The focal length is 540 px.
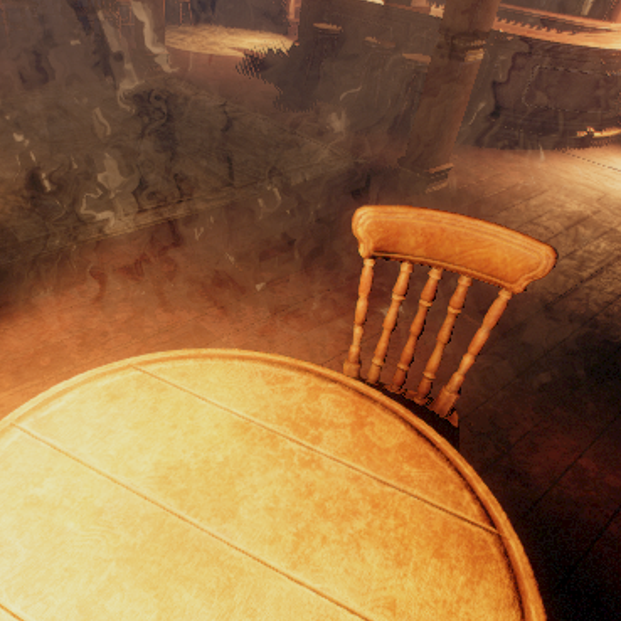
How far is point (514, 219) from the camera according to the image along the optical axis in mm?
4988

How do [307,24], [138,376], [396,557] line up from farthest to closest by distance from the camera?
1. [307,24]
2. [138,376]
3. [396,557]

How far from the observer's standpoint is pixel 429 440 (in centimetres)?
152

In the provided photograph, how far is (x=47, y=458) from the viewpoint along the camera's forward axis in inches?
49.2

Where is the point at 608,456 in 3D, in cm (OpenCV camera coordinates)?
(143, 74, 274)

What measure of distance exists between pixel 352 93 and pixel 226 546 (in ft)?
24.5

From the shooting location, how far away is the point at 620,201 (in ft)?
18.6

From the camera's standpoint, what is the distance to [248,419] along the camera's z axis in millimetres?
1473

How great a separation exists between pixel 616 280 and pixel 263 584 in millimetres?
4038

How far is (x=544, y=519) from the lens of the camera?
2355 millimetres

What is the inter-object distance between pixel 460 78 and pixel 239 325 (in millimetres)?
2920

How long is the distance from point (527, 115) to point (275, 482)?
6582 mm

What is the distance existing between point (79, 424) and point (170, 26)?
34.0 ft

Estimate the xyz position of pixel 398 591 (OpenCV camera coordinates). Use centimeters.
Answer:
(19, 61, 112)

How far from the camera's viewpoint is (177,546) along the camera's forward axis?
112 centimetres

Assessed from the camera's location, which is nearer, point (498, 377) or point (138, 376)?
point (138, 376)

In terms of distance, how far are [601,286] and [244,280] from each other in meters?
2.56

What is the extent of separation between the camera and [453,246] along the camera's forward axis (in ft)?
5.90

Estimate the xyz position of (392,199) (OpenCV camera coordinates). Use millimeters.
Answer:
(680, -923, 5014)

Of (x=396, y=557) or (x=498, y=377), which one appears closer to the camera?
(x=396, y=557)

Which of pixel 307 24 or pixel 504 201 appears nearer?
pixel 504 201

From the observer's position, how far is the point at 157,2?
7.26m

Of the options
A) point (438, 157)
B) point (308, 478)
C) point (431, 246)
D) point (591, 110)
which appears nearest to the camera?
point (308, 478)
